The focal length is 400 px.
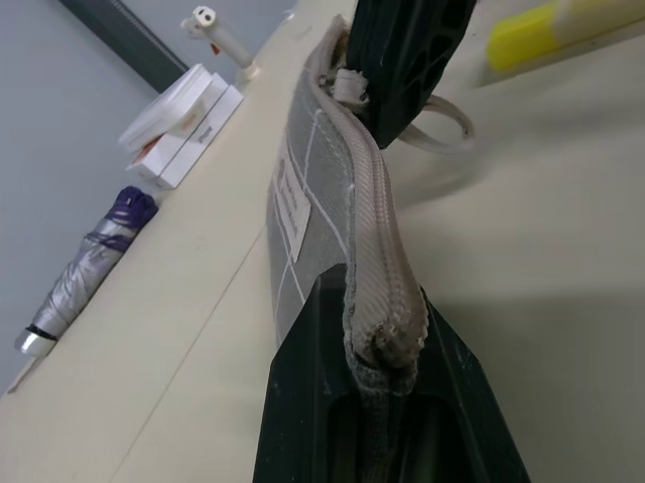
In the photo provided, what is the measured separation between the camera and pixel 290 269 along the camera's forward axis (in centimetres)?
15.0

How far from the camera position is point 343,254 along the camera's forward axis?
4.08 inches

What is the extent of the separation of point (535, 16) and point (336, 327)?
0.219 metres

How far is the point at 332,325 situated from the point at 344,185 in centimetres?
4.2

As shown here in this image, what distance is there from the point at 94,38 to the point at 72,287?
2.076 feet

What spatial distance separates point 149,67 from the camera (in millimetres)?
885

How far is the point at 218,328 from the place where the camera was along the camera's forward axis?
254 mm

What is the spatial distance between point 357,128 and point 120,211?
1.634 feet

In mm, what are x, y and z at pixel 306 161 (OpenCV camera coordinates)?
(-5, -27, 129)

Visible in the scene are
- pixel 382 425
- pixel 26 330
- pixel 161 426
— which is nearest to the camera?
pixel 382 425

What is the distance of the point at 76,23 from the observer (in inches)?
32.47

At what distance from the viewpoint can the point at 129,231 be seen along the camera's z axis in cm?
52.9

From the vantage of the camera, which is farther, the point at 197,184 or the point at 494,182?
the point at 197,184

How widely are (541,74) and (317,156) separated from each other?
14.5 cm

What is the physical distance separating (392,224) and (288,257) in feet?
0.255

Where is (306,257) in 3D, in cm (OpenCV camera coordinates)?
(-0.5, 0.4, 13.0)

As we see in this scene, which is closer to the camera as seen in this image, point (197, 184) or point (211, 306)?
point (211, 306)

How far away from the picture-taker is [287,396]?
0.060 metres

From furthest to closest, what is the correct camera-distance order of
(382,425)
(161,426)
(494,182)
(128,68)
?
(128,68), (161,426), (494,182), (382,425)

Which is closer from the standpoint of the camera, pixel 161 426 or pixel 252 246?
pixel 161 426

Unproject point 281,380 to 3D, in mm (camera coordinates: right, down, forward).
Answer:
(-6, 22, 63)

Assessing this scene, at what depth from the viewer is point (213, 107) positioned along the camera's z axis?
0.571m

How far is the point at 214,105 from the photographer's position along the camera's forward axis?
571 mm
